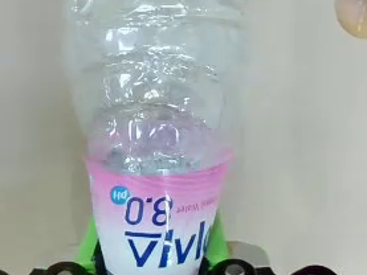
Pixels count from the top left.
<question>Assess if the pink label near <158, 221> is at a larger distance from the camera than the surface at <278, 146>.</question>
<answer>No.</answer>
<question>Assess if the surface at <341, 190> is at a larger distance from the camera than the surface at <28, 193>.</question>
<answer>Yes.</answer>
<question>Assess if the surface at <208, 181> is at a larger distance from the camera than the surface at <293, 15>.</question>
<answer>No.</answer>
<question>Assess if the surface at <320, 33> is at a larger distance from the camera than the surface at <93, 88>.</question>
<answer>Yes.</answer>
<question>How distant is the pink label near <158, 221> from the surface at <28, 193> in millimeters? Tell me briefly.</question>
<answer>Best guess: 73 millimeters.</answer>
